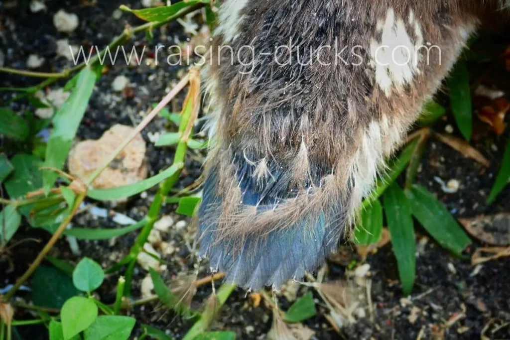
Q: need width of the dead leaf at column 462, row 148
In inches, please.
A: around 0.3 in
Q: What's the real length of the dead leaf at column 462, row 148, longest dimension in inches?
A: around 1.4 in
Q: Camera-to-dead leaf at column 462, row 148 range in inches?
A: around 17.6 in
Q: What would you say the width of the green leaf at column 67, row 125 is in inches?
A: around 0.5 in
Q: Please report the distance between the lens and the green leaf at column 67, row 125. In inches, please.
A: around 15.8 in
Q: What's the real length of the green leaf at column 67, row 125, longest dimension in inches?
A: around 2.7 in
